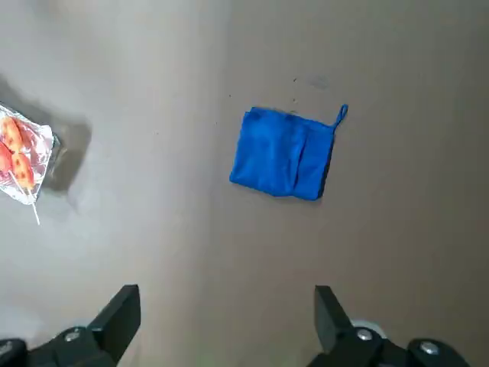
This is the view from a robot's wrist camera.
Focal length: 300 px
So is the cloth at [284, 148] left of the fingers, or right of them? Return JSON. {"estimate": "right"}
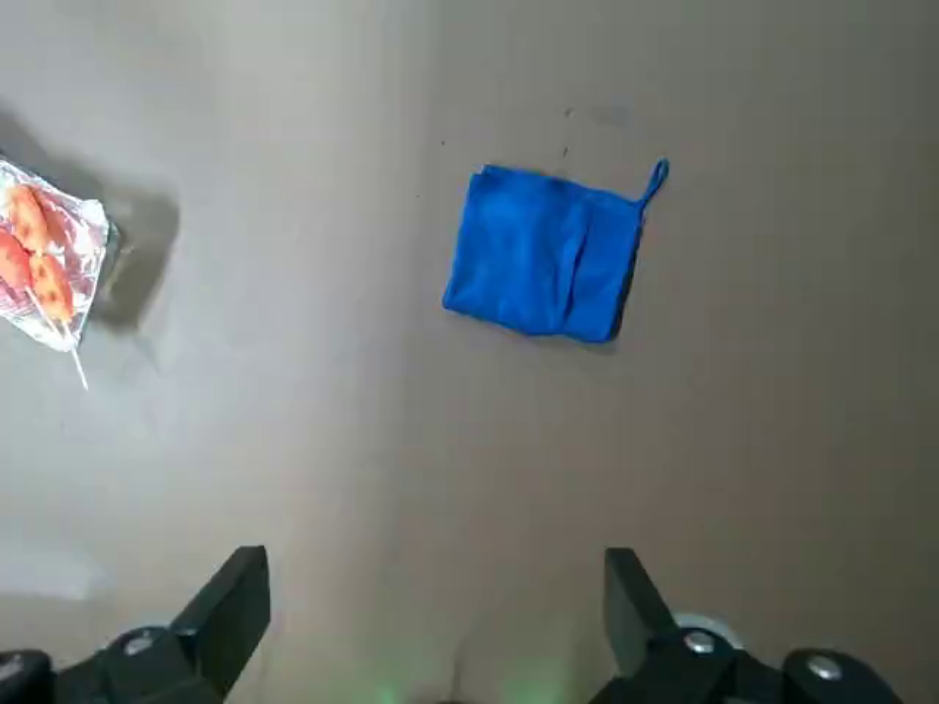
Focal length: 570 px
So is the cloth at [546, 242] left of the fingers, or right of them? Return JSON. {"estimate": "right"}
